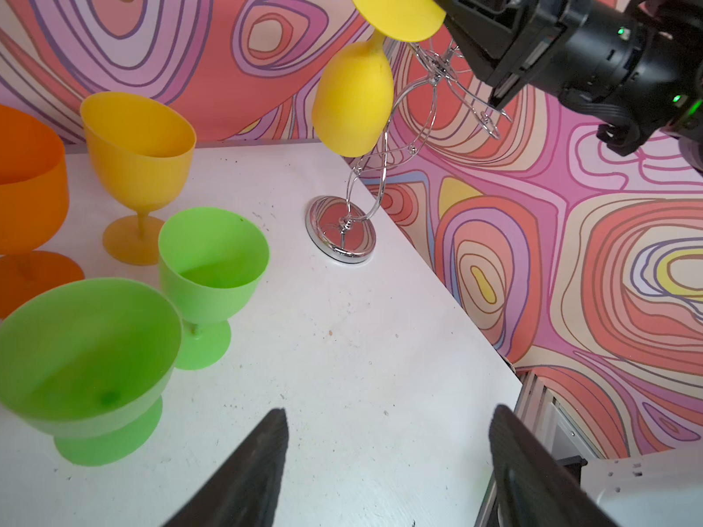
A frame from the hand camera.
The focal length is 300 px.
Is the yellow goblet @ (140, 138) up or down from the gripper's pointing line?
Up.
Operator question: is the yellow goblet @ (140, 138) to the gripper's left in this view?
Yep.
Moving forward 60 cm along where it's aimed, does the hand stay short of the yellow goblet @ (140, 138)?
Nope.
